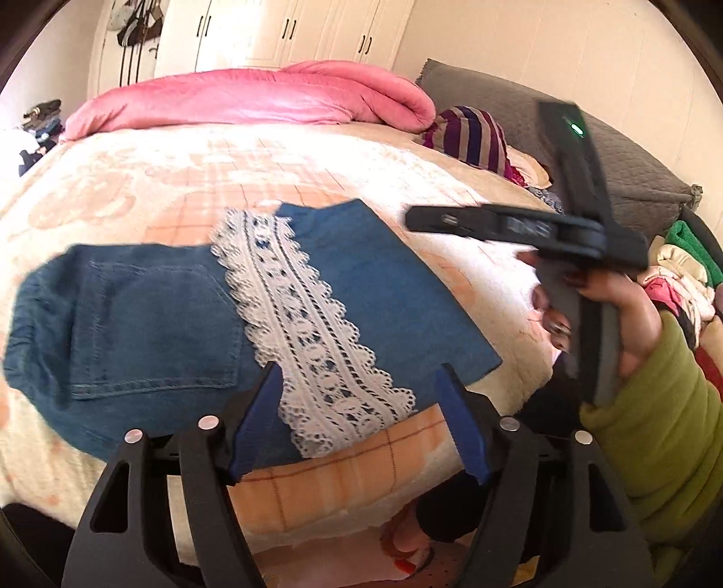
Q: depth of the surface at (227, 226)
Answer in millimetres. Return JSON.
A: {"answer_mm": 218}
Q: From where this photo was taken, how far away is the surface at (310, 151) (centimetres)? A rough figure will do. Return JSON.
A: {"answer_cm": 51}
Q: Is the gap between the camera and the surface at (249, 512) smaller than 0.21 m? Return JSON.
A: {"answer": true}
